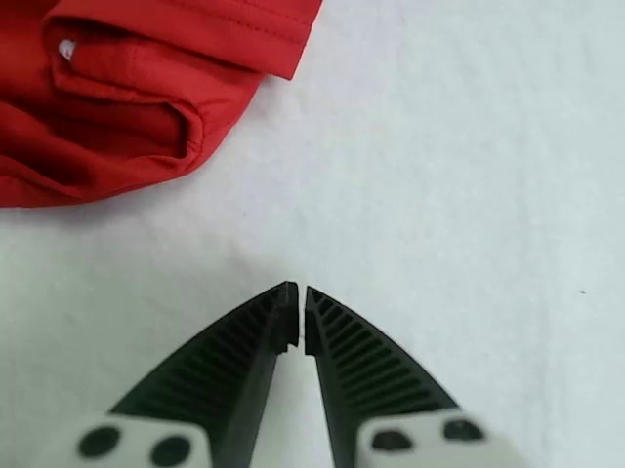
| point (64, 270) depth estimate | 16cm |
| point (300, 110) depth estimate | 17cm |
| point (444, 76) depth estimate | 17cm |
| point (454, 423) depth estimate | 8cm |
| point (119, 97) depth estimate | 13cm |
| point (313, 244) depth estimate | 16cm |
